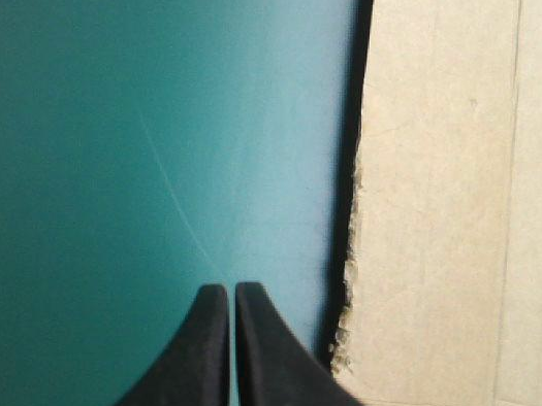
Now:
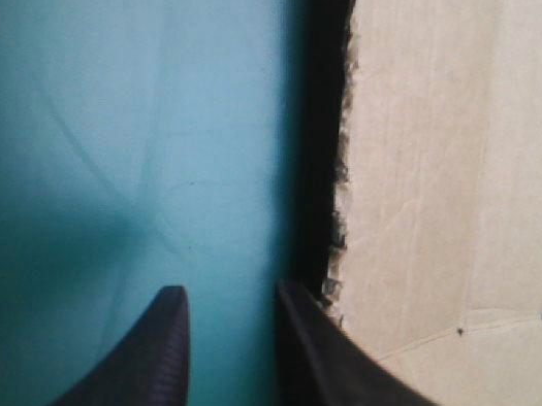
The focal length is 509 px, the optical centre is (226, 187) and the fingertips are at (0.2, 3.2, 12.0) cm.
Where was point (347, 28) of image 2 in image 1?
[354, 164]
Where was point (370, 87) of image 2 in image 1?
[371, 200]
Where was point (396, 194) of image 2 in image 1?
[399, 277]
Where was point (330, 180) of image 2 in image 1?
[344, 259]
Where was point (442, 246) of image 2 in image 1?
[454, 330]
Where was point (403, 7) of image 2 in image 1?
[401, 152]
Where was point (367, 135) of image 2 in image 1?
[369, 231]
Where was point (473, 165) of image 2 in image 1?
[488, 270]
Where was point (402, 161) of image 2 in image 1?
[403, 253]
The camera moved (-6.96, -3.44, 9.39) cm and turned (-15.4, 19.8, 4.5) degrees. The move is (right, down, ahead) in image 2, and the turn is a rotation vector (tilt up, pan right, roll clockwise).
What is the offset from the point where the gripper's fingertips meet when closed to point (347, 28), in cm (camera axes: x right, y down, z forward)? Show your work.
Same point in image 1: (354, 164)
Lens distortion: small
Corrected for the turn = (354, 164) rotated by (15.4, -19.8, -4.5) degrees = (169, 20)
Shift in x = 169 - 347 = -178 px
Pixels from centre = 169 - 226 = -57 px
Depth = (focal length * move right - pixels from centre * move ahead) / shift = (509 * (-6.96) - (-57) * 9.39) / (-178) = (-3542.64 - (-535.23)) / (-178) = -3007.41 / (-178) = 16.9 cm
Right of the camera = (x - centre x) * depth / focal length = (347 - 226) * 16.9 / 509 = 4.0 cm
Down from the camera = (y - centre y) * depth / focal length = (28 - 187) * 16.9 / 509 = -5.3 cm
From the fingertips = (right, down, depth) - fingertips = (4.0, -5.3, 16.9) - (0.2, 3.2, 12.0) = (3.8, -8.5, 4.9) cm
Is that point where the fingertips would close? no
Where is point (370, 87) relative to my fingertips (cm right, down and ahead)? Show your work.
Same point in image 1: (371, 200)
Lens distortion: small
Corrected for the turn = (371, 200) rotated by (15.4, -19.8, -4.5) degrees = (187, 57)
Shift in x = 187 - 370 = -183 px
Pixels from centre = 187 - 226 = -39 px
Depth = (focal length * move right - pixels from centre * move ahead) / shift = (509 * (-6.96) - (-39) * 9.39) / (-183) = (-3542.64 - (-366.21)) / (-183) = -3176.43 / (-183) = 17.4 cm
Right of the camera = (x - centre x) * depth / focal length = (370 - 226) * 17.4 / 509 = 4.9 cm
Down from the camera = (y - centre y) * depth / focal length = (87 - 187) * 17.4 / 509 = -3.4 cm
From the fingertips = (right, down, depth) - fingertips = (4.9, -3.4, 17.4) - (0.2, 3.2, 12.0) = (4.7, -6.6, 5.4) cm
Is that point where the fingertips would close? no
